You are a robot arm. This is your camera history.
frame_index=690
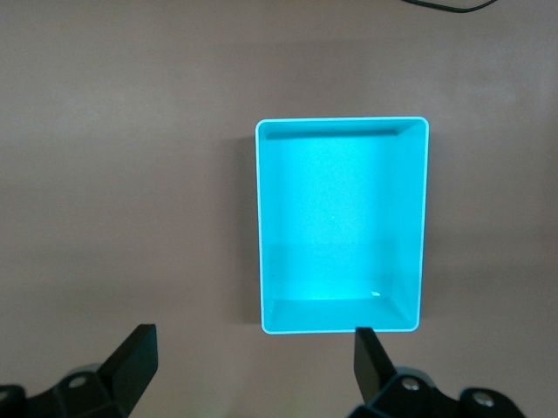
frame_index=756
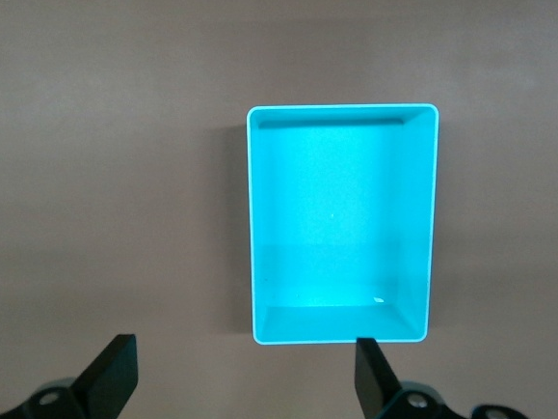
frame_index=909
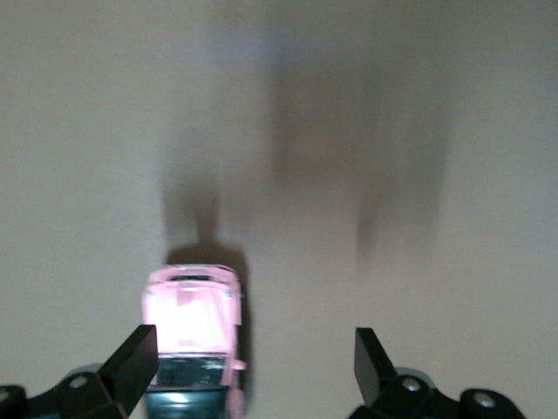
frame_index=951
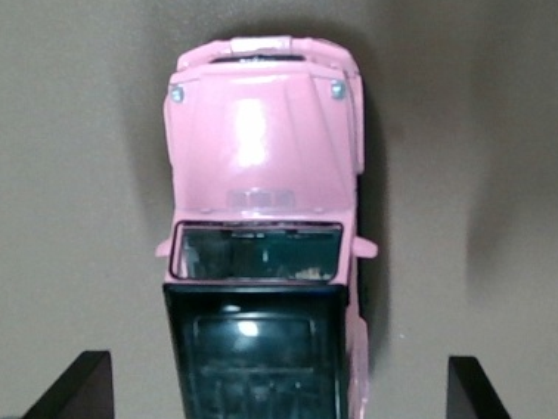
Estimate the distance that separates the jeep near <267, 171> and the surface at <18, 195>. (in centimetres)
9.0 cm.
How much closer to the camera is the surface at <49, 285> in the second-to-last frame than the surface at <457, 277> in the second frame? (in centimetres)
38.9 cm.
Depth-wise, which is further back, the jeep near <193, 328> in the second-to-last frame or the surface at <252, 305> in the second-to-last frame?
The surface at <252, 305> in the second-to-last frame.
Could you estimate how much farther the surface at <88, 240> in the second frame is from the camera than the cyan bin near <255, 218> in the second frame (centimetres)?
8.9 cm.
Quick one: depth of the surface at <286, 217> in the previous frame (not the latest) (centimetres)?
19.3 cm.
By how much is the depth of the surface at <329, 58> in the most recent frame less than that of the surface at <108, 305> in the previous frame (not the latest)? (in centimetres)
6.3 cm.
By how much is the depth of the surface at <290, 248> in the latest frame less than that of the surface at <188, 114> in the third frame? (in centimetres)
3.1 cm.
